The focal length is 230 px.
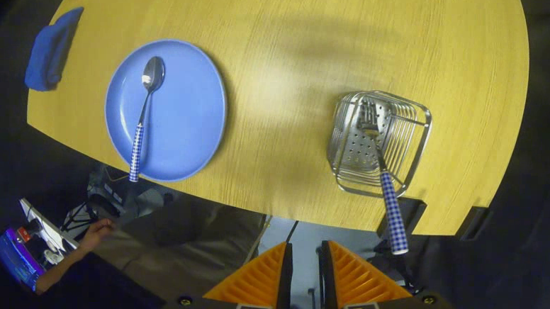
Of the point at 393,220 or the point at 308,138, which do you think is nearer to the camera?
the point at 393,220

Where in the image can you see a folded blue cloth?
[52,56]

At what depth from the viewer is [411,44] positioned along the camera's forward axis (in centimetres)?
24.0

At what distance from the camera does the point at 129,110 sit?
0.30 m

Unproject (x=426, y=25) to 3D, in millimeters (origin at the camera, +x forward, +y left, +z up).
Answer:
(226, -204, 212)

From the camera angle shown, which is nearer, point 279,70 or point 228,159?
point 279,70

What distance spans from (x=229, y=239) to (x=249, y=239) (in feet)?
0.20

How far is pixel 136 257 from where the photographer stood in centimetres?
30.2

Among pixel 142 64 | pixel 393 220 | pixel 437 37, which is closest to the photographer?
pixel 393 220

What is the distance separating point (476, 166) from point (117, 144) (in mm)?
577

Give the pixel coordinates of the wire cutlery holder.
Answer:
(411, 123)

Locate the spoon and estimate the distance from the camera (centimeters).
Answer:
(145, 113), 30.5 centimeters

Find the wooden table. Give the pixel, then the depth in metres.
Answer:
[304,31], 0.258 metres

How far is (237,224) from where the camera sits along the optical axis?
572 millimetres

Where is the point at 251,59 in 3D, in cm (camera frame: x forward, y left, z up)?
(27.7, 3.4, 13.9)

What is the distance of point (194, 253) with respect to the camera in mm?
394

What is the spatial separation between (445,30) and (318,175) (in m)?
0.32

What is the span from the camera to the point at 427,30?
0.23 m

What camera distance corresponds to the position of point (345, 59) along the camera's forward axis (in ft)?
0.86

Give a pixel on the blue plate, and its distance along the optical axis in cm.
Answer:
(190, 117), 29.8 cm

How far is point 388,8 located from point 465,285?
105.7 cm

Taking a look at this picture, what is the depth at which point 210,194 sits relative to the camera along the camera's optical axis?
1.097ft

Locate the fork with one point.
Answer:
(378,162)
